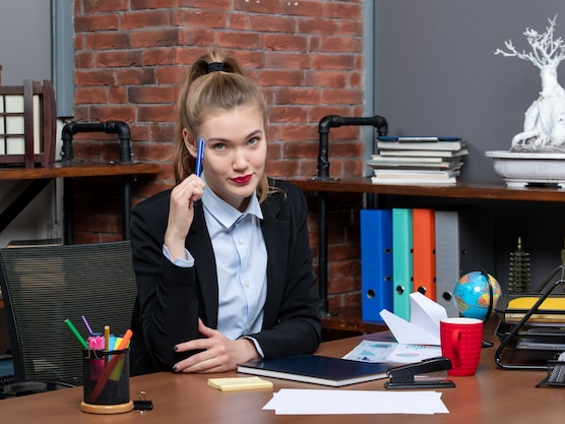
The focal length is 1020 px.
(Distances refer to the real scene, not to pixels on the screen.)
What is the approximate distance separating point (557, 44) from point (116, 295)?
1635 millimetres

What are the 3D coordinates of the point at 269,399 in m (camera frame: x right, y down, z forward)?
(-0.02, 0.32, 1.75)

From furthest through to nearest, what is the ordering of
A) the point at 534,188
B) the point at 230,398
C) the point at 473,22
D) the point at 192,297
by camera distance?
the point at 473,22
the point at 534,188
the point at 192,297
the point at 230,398

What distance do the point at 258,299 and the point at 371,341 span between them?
10.6 inches

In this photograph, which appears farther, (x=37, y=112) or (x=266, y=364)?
(x=37, y=112)

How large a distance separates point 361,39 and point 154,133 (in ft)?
3.16

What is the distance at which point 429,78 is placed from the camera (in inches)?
149

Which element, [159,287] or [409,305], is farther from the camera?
[409,305]

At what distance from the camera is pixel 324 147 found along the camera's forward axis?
3.64 meters

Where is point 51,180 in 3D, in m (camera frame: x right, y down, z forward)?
(-0.86, -0.12, 3.79)

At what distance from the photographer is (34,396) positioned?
1790 millimetres

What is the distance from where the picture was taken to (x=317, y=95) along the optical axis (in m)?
3.83

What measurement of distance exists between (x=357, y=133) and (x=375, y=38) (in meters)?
0.38

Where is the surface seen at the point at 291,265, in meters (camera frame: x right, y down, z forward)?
(0.02, 0.12, 2.34)

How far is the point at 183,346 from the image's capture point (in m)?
2.02

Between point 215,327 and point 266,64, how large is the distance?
1622mm

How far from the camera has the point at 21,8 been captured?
3.63 m

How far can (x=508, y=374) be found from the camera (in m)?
1.92

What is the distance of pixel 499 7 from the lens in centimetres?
358

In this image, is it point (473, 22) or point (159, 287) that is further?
point (473, 22)

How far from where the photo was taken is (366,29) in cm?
398

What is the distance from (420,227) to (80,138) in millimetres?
1294

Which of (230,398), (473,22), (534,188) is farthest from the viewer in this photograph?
(473,22)
